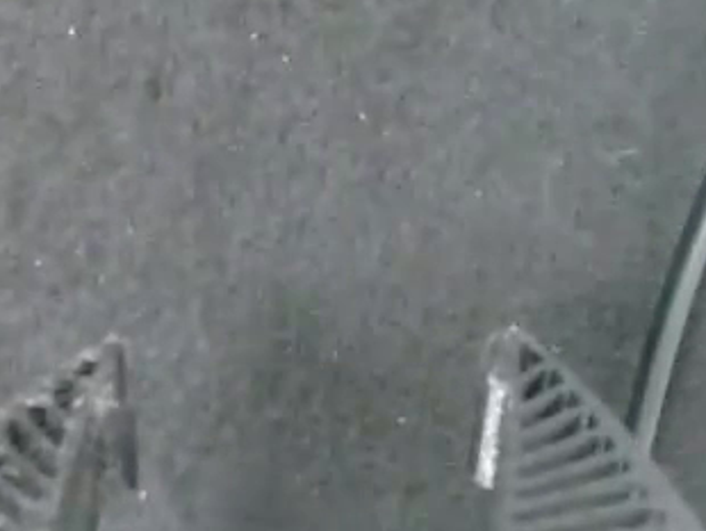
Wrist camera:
(1) the depth at the spot at pixel (666, 406)? (Unit: mm) Use a full sentence.
Solution: Along the camera's viewing axis, the spot at pixel (666, 406) is 153 mm out.
(2) How far would I have to move to get from the spot at pixel (162, 276) to the spot at pixel (666, 406) in a straight line? (Unit: mm) Use a full sentence.
Solution: The segment joining the spot at pixel (162, 276) and the spot at pixel (666, 406) has a length of 73 mm.
(3) What's the depth of the spot at pixel (360, 188) in this frame? (Unit: mm) Use a full sentence.
Solution: By my estimate, the spot at pixel (360, 188) is 151 mm from the camera.
(4) From where this photo was taken, how far away is the spot at pixel (78, 513)? (Unit: mm) Use a full sentence.
Solution: From the viewpoint of this photo, the spot at pixel (78, 513) is 103 mm away.
(5) Depth of the spot at pixel (436, 292) from the viewer? (Unit: mm) Use a full sentence.
Solution: The spot at pixel (436, 292) has a depth from the camera of 151 mm.
(6) Camera-to-spot at pixel (162, 276) range? (Unit: mm) Use a full sentence.
Solution: Measured from the camera, the spot at pixel (162, 276) is 147 mm away.
(7) Measure the straight-line distance from the spot at pixel (306, 28) to the spot at pixel (436, 292). (Unit: mm) Use a full sentence.
Solution: The spot at pixel (306, 28) and the spot at pixel (436, 292) are 43 mm apart.
